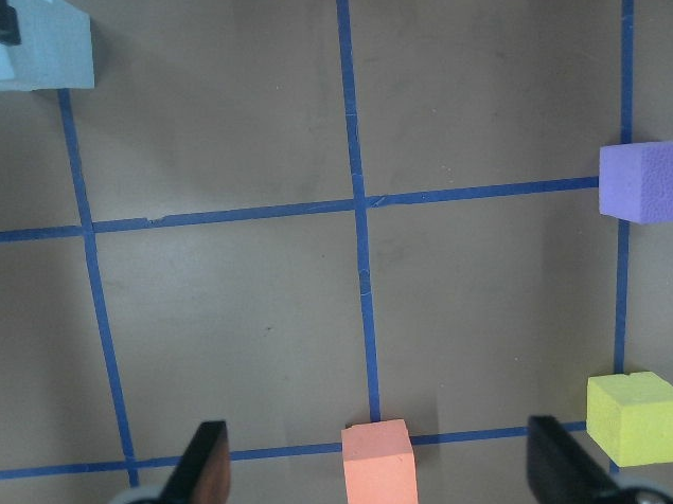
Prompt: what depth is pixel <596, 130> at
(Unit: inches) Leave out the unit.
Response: 16.6

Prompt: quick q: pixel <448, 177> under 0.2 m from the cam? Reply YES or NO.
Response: NO

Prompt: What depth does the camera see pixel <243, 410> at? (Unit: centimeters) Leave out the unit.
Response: 47.3

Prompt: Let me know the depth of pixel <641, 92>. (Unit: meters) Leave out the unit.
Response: 0.416

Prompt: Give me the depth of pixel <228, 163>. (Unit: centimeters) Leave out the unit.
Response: 42.7

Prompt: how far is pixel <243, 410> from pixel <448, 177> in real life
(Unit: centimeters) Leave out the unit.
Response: 29.0

